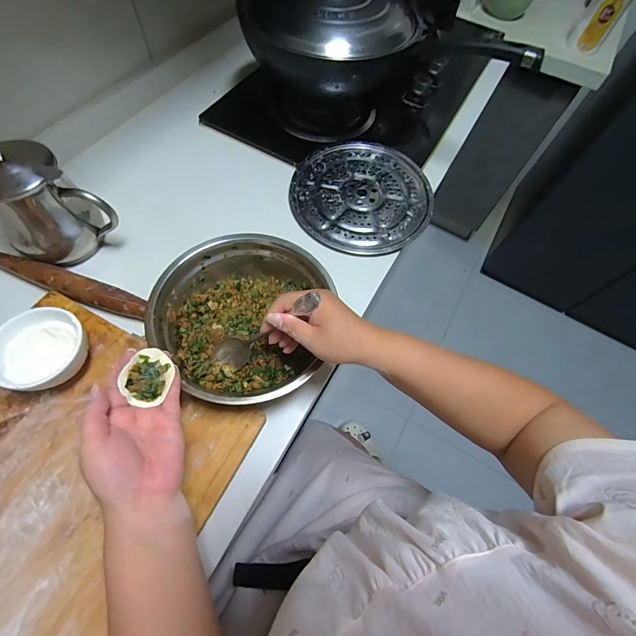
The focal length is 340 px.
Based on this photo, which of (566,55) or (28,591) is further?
(566,55)

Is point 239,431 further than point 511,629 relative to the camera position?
Yes

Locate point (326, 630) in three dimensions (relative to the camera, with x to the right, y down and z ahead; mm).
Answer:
(7, 230, 249)

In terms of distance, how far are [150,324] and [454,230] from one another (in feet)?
5.072

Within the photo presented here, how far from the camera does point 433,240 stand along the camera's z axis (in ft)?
5.080

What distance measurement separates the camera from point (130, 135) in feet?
2.105

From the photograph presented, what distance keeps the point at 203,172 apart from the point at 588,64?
106.6cm

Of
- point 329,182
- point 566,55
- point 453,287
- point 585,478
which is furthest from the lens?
point 453,287

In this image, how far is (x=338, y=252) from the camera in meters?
0.556

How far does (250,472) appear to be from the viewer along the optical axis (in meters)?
0.412

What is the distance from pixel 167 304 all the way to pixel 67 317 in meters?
0.110

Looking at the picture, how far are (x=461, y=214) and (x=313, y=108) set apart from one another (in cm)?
107.0

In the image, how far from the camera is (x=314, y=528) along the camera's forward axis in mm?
605

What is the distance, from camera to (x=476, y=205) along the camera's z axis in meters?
1.433

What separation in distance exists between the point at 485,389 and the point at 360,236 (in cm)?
32.2

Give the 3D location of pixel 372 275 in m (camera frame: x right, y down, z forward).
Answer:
(0.089, -0.069, 0.550)

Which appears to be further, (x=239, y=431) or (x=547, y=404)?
(x=239, y=431)

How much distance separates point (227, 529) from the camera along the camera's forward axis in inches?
14.92

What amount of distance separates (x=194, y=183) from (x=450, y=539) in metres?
0.638

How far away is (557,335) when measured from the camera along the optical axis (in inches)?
56.24

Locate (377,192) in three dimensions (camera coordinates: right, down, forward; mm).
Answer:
(107, -227, 611)

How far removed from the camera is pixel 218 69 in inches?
30.14

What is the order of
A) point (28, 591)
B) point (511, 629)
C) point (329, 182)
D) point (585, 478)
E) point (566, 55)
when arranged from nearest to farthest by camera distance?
point (511, 629)
point (585, 478)
point (28, 591)
point (329, 182)
point (566, 55)
